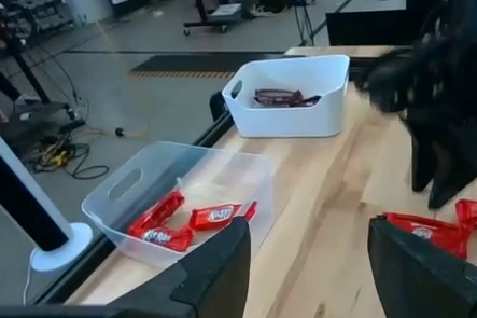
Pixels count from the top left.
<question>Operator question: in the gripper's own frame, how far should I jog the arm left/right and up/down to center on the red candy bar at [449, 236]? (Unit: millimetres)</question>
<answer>It's 162 mm to the right and 126 mm down in the gripper's frame.</answer>
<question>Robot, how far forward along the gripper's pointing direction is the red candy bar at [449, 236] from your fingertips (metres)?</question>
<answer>About 0.212 m along the axis.</answer>
